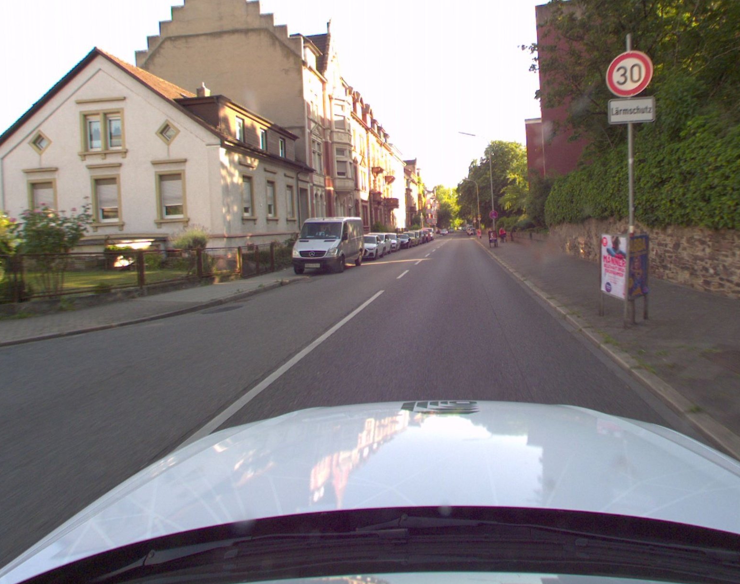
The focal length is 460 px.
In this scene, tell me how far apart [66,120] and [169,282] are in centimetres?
1259

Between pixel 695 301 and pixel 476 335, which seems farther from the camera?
pixel 695 301

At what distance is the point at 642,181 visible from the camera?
954cm

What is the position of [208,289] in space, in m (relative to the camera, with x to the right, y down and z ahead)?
(-4.79, -0.17, 14.97)

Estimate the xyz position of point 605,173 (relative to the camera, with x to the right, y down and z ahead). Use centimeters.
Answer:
(682, -333, 1225)

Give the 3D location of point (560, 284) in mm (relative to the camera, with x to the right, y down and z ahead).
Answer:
(4667, -155, 10801)

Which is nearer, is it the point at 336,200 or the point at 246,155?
the point at 246,155

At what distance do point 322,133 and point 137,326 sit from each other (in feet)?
93.1

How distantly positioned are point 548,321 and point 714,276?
11.2 feet

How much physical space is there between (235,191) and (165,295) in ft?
32.0

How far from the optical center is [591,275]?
458 inches

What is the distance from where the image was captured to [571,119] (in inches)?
458

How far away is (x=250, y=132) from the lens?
79.4 ft

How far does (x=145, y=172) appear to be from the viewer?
21624mm

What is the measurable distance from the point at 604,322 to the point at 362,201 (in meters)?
43.1

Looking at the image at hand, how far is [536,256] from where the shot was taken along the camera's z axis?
19.9 meters

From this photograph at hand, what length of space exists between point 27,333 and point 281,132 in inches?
838

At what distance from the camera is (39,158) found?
22575 mm

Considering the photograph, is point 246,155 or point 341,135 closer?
point 246,155

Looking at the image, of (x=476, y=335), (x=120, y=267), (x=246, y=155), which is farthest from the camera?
(x=246, y=155)

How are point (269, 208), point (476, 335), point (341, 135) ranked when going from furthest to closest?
1. point (341, 135)
2. point (269, 208)
3. point (476, 335)

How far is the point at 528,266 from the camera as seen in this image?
638 inches

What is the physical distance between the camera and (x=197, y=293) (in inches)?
547
